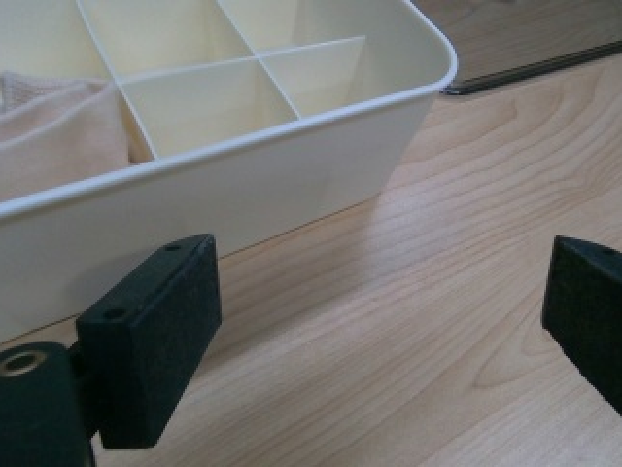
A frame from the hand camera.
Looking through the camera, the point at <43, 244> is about 116 mm away.
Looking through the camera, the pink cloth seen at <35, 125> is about 136 mm away.
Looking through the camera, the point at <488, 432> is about 165 mm away.
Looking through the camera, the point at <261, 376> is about 165 mm away.
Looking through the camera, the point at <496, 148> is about 251 mm away.
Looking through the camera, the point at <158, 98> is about 177 mm away.
